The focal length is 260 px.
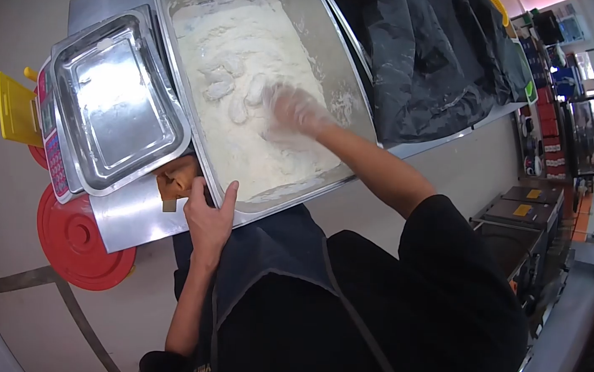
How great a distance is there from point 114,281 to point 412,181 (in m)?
1.087

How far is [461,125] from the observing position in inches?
21.50

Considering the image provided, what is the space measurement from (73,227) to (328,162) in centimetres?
97.3

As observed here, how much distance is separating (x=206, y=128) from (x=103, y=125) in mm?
205

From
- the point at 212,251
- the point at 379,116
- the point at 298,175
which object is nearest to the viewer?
the point at 212,251

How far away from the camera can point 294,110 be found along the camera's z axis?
44.8 cm

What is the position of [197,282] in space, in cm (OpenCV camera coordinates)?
(-14.6, 14.8, 35.2)

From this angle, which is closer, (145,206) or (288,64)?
(145,206)

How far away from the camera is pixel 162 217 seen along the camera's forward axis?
0.482 m

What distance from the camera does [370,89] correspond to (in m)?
0.459

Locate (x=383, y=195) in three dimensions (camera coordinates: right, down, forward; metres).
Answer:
(0.134, 0.015, 0.384)

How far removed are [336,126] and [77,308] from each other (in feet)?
5.834

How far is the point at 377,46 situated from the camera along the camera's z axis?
1.418 feet

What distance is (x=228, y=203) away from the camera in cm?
36.7

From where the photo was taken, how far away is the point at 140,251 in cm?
117.5

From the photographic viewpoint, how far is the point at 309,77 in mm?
560

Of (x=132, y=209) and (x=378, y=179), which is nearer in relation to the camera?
(x=378, y=179)

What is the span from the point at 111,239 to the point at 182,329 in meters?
0.269

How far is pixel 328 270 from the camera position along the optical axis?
0.290 meters

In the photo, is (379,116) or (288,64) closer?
(379,116)

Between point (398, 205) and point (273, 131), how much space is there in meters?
0.270

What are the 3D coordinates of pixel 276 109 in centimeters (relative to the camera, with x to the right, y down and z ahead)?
(-3.6, -14.4, 47.0)

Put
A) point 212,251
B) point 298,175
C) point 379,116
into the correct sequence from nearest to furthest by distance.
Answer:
1. point 212,251
2. point 379,116
3. point 298,175
